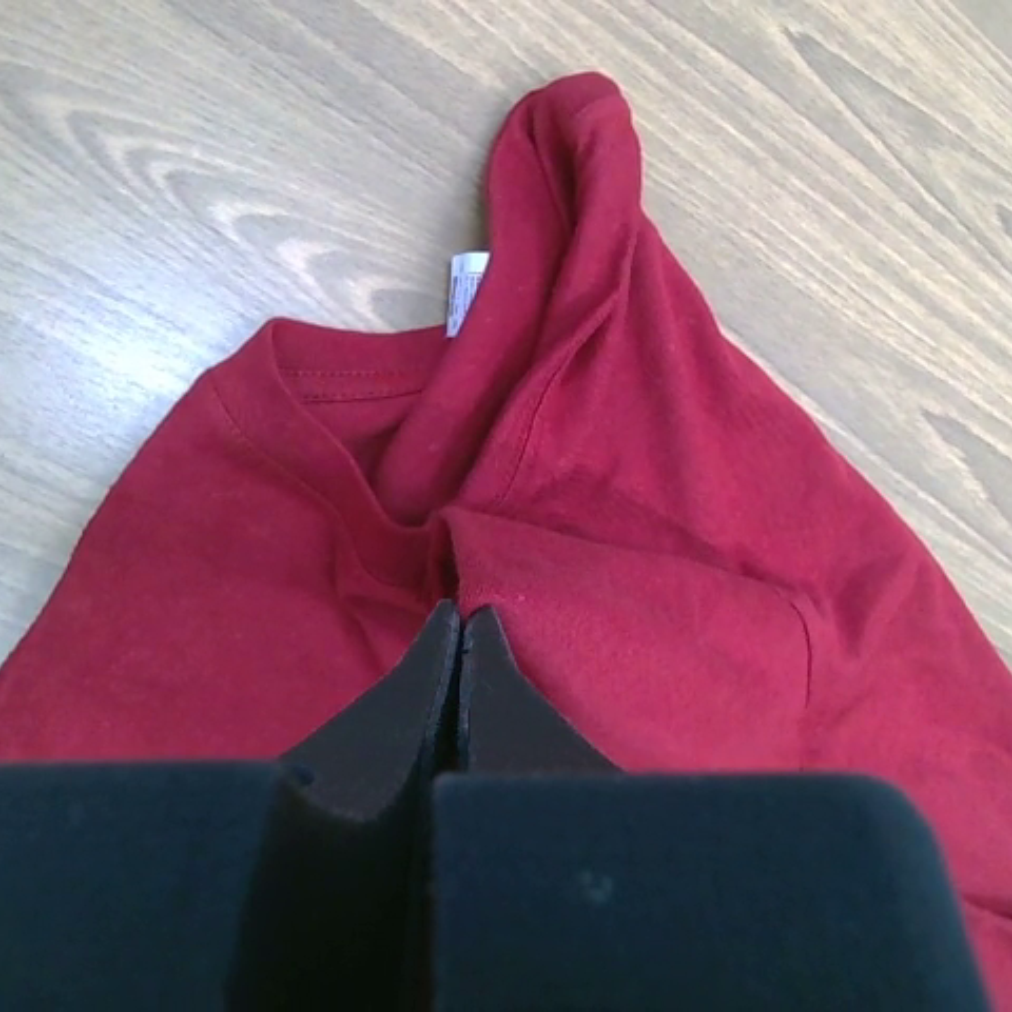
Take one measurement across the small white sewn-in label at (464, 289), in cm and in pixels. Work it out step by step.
Actual span ≈ 2.5 cm
Opposite edges: (458, 329), (471, 252)
Span in the image = √((471 - 458)² + (329 - 252)²) = 78 px
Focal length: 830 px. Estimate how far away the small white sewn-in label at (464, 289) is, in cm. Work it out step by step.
Distance = focal length × actual span / span in the image = 830 × 2.5 / 78 = 26.6 cm
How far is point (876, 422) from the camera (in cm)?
32.9
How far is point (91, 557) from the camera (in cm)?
23.4
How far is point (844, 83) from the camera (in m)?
0.31
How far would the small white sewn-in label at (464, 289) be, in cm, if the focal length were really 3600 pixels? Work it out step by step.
Distance = focal length × actual span / span in the image = 3600 × 2.5 / 78 = 115.4 cm
